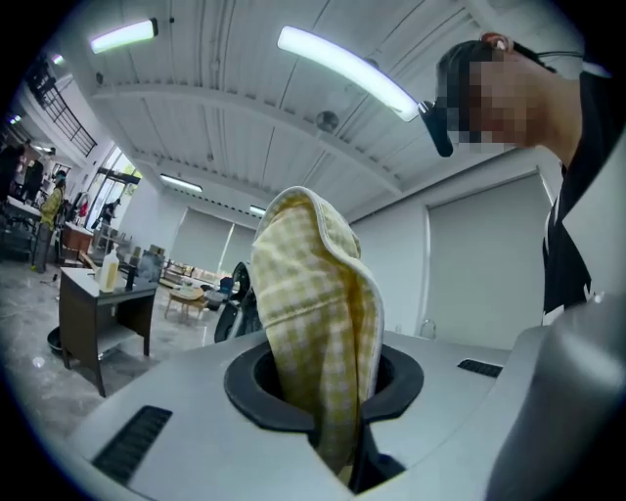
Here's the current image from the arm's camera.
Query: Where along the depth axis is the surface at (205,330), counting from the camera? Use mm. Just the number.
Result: 1898
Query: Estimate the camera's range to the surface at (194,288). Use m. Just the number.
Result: 2.201
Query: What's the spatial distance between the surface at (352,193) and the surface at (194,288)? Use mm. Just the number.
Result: 3361
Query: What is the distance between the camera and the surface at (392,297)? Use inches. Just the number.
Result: 72.4
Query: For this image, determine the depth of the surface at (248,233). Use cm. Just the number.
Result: 349.4
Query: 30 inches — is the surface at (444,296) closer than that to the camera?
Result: no
